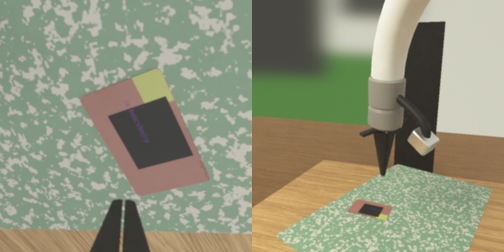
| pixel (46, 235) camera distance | 11.6 inches. |
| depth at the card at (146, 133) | 8.4 inches. |
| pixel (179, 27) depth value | 6.8 inches. |
